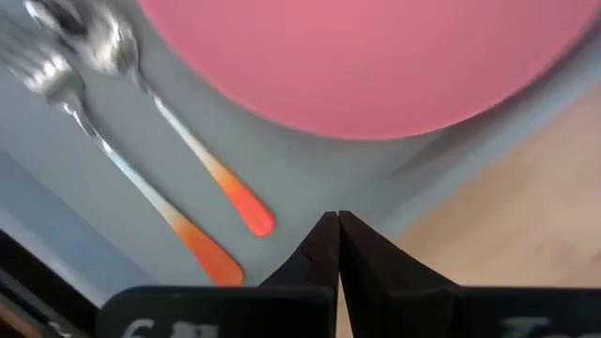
> Is distance camera to pixel (203,266) smaller than 3 inches?
1: Yes
2: No
2: No
> Length of the straight line joining pixel (314,121) and pixel (496,191)?
1: 2.5 inches
2: 5.0 inches
2: 5.0 inches
> I need to know which of pixel (524,206) and pixel (104,94) is farther from the camera.
1: pixel (104,94)
2: pixel (524,206)
2: pixel (524,206)
